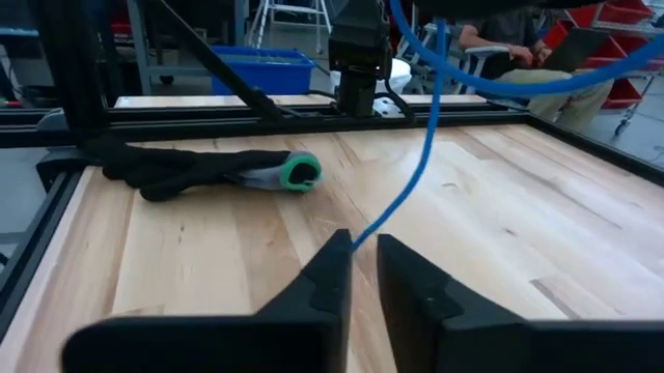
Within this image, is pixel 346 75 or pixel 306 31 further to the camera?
pixel 306 31

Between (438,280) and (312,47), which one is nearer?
(438,280)

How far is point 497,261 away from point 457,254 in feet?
0.116

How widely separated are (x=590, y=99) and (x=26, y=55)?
10.083 ft

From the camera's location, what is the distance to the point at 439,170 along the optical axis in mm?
438

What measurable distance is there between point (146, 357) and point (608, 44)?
11.651 ft

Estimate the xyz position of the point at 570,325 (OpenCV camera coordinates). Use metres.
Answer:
(0.025, 0.015, 0.036)

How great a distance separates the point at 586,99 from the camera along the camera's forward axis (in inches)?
72.68

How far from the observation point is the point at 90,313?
8.39 inches

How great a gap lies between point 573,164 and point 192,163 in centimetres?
53.6

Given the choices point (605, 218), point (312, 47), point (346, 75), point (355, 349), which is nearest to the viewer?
point (355, 349)

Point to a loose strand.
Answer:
[423, 160]

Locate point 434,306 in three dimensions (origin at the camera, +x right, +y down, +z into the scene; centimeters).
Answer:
(1.9, 2.2, 6.2)

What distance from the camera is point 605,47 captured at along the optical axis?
8.541 ft

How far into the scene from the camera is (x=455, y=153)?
1.609 ft

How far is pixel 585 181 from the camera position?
459mm

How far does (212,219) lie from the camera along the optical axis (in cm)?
30.5

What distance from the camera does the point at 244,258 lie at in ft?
0.880
